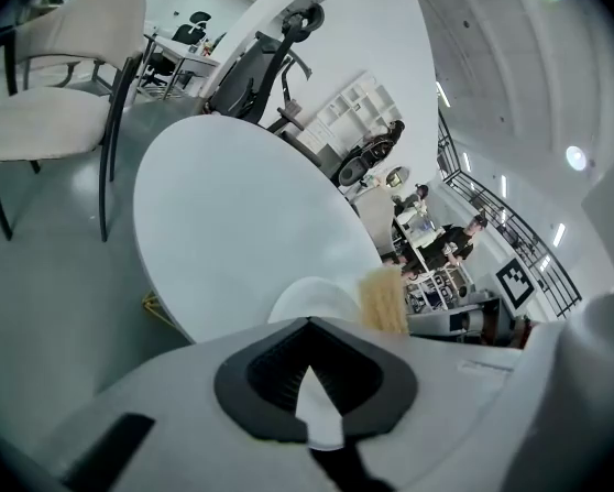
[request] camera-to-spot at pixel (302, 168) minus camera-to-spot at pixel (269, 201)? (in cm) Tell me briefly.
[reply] 15.5 cm farther.
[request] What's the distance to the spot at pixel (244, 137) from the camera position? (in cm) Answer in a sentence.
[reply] The depth is 24.8 cm.
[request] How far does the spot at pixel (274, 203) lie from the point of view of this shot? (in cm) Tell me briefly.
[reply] Around 21.8 cm.
